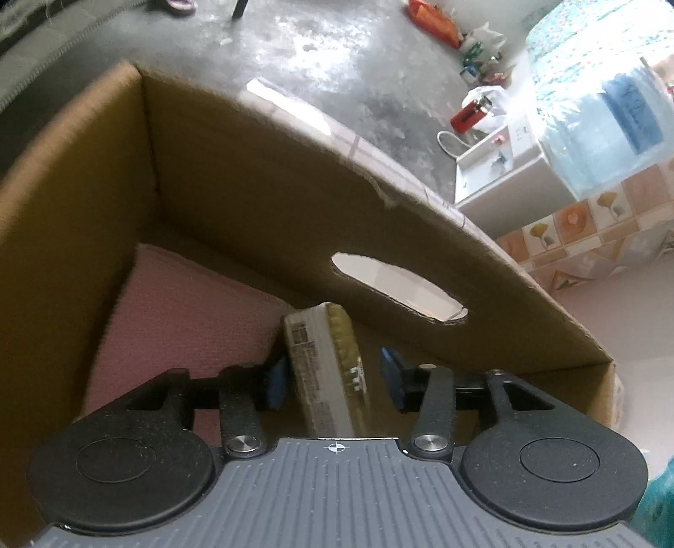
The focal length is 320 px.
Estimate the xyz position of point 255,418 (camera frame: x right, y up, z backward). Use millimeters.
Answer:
(-20, -33, -69)

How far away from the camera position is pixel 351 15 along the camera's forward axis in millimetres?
1061

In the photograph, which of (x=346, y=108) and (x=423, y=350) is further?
(x=346, y=108)

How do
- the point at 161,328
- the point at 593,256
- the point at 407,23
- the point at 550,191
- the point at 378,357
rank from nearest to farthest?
1. the point at 161,328
2. the point at 378,357
3. the point at 593,256
4. the point at 550,191
5. the point at 407,23

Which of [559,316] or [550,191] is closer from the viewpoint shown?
[559,316]

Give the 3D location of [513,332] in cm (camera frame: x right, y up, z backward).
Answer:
(9.3, -2.9, -14.8)

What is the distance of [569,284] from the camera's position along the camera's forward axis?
576mm

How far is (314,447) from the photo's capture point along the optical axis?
0.198ft

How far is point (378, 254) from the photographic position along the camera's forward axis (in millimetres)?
127

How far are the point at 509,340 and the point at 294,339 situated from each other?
11.8 cm

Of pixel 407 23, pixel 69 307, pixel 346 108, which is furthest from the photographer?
pixel 407 23

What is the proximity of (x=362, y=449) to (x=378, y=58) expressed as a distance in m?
1.312

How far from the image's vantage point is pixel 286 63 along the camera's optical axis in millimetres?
788

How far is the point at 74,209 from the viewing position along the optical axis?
0.070 metres

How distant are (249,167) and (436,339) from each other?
0.141 metres

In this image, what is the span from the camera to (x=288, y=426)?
0.452 ft

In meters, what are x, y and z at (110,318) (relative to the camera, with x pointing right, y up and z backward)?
(-0.100, -0.018, -0.112)

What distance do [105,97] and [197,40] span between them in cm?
96.5

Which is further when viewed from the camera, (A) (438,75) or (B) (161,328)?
(A) (438,75)

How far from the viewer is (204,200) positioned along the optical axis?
123mm

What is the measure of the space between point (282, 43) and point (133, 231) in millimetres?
1019

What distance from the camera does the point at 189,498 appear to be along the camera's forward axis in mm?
41

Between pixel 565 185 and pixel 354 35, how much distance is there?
98.8cm
